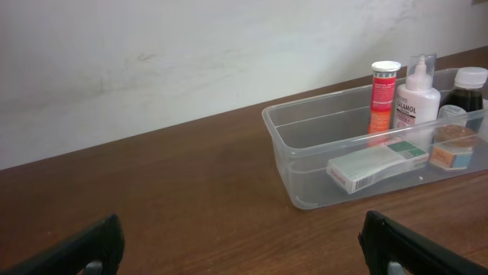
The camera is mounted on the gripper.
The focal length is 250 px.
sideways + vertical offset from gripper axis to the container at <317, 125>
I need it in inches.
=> 4.6 inches to the right and 3.3 inches down
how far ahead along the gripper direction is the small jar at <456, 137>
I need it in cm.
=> roughly 19.1 centimetres
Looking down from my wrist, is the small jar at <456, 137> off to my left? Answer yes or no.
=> no
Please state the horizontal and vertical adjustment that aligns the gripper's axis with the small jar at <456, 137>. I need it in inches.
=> 9.9 inches to the right and 2.2 inches down
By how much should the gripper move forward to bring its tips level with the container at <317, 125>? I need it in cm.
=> roughly 29.4 centimetres
